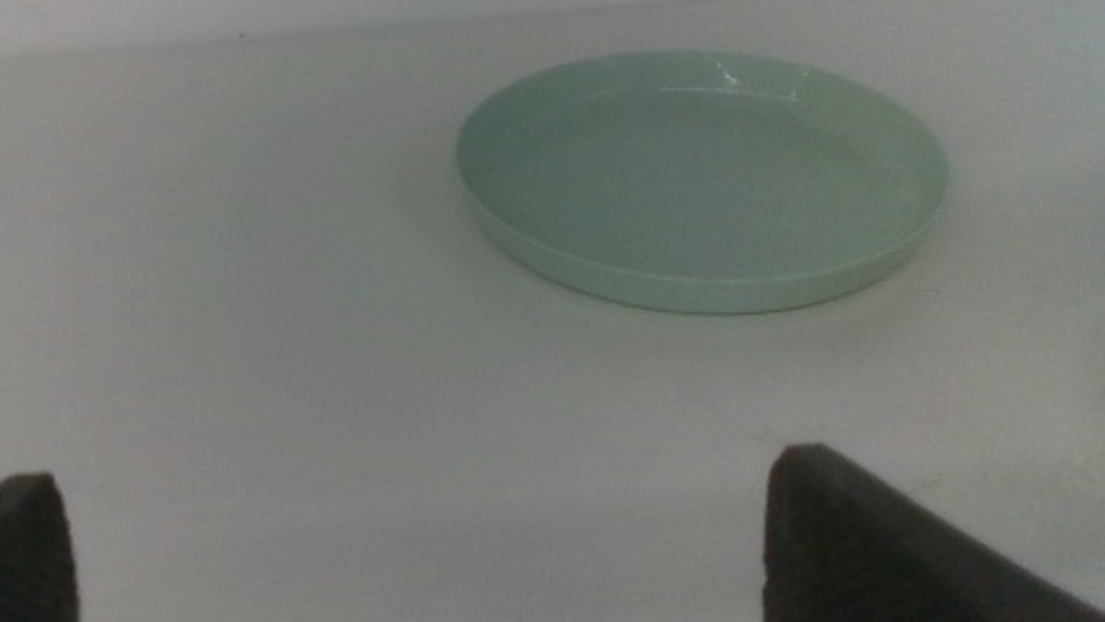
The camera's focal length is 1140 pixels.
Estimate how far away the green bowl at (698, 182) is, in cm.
43.4
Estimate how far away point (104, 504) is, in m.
0.334
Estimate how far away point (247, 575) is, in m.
0.308
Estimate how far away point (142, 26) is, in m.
0.625
